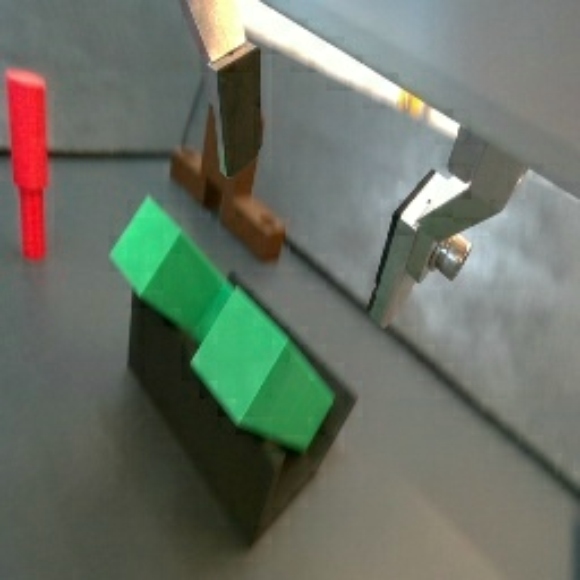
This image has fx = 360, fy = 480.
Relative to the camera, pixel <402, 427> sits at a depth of 0.27 metres.
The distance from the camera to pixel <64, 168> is 0.39 metres.
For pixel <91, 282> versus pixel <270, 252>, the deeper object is pixel <270, 252>.
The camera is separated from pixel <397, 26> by 0.07 metres.
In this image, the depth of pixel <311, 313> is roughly 0.35 metres.
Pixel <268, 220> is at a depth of 0.39 metres.
